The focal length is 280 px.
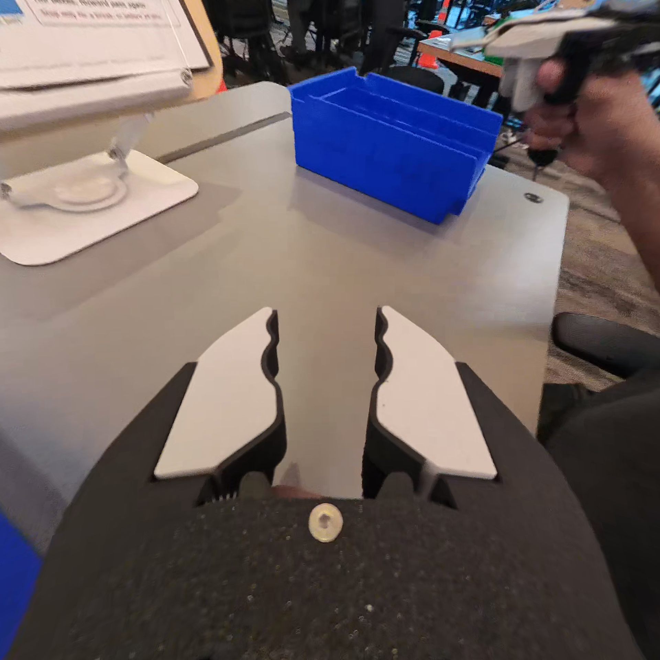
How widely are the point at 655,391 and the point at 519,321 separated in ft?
0.430

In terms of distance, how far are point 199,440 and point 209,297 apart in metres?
0.247

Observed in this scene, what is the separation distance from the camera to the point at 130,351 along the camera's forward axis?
0.793ft

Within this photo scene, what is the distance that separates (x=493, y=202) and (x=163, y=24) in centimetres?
51.2

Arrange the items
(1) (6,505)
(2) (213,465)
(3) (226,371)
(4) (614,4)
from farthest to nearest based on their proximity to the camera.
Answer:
(4) (614,4) → (1) (6,505) → (3) (226,371) → (2) (213,465)

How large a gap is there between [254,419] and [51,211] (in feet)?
1.404

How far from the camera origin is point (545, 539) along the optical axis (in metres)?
0.050

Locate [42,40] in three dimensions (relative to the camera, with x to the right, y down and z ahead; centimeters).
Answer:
(-21.8, -22.0, 21.0)

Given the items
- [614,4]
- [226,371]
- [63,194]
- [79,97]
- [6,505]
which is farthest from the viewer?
[63,194]

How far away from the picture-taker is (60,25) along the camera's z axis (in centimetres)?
21.6

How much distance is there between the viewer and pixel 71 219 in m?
0.320

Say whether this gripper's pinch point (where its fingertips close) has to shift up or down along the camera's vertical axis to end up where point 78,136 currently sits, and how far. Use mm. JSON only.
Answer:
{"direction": "up", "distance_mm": 291}

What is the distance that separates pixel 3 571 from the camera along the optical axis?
155mm

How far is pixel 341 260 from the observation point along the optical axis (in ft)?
1.149

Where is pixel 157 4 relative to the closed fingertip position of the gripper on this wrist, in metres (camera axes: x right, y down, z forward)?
(-0.163, -0.300, 0.121)

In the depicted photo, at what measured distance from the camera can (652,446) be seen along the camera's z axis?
189 mm

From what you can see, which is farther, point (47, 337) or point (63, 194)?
point (63, 194)

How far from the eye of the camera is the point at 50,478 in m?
0.183

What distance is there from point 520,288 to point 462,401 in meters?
0.369

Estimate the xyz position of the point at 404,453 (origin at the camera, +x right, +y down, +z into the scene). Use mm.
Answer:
(17, 29, 65)

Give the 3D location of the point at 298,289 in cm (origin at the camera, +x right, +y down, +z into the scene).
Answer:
(-3.5, -4.5, 31.2)

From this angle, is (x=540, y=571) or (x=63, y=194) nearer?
(x=540, y=571)

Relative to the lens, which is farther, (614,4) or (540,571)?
(614,4)

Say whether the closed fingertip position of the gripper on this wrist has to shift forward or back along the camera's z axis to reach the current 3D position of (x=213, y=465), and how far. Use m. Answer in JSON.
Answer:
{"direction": "back", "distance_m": 0.082}

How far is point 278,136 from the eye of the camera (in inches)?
20.94

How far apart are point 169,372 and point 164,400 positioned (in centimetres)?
18.4

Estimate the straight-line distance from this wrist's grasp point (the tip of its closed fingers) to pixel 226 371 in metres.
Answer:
0.068
